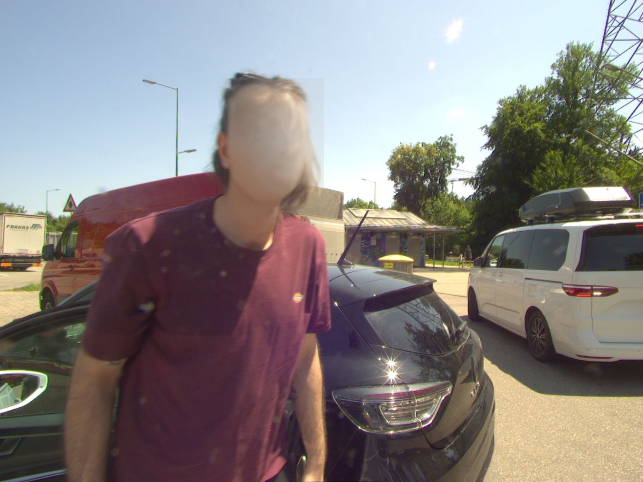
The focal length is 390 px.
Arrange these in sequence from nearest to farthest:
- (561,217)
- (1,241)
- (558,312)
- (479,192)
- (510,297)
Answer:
(558,312), (561,217), (510,297), (1,241), (479,192)

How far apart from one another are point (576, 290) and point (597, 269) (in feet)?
1.06

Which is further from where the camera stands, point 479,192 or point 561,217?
point 479,192

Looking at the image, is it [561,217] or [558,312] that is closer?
[558,312]

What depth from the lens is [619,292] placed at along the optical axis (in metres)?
4.26

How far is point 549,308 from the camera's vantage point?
16.1 feet

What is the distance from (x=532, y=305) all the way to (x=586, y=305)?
1.05m

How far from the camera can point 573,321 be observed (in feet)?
14.5

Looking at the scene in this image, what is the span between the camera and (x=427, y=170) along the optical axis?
6261cm

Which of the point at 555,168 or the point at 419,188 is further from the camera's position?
the point at 419,188

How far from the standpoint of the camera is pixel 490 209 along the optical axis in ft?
160

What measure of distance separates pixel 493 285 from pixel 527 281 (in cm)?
139

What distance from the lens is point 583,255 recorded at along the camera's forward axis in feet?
14.4

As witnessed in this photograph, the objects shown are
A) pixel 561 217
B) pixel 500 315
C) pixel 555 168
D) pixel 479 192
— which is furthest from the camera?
pixel 479 192

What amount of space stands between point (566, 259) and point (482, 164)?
55.0 meters

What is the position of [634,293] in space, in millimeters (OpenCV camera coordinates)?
(3502, 561, 4193)

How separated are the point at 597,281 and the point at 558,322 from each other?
0.69m

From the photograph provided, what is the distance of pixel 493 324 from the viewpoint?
7.99 metres

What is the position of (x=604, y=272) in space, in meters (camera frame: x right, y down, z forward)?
(3.24, 0.35, 4.32)

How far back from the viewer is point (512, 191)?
160 feet

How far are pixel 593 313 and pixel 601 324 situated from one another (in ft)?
0.44

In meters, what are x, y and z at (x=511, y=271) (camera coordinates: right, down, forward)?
(3.07, 0.47, 6.17)

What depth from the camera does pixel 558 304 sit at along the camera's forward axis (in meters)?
4.73
